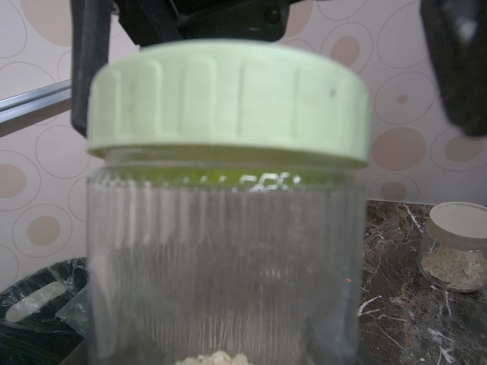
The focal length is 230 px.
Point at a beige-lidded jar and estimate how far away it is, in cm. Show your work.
Location: (463, 239)
Opposite edges: (450, 290), (472, 203)
Size in the image = sqrt((472 - 450)^2 + (290 - 203)^2) = 90 px
Physical size ≈ 13.2 cm
Distance from the camera = focal length * physical size / size in the image = 230 * 13.2 / 90 = 33.7 cm
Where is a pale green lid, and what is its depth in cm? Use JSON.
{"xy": [255, 95], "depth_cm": 4.4}
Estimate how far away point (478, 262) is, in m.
0.33
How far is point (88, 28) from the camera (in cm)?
7.5
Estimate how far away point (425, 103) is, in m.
0.49
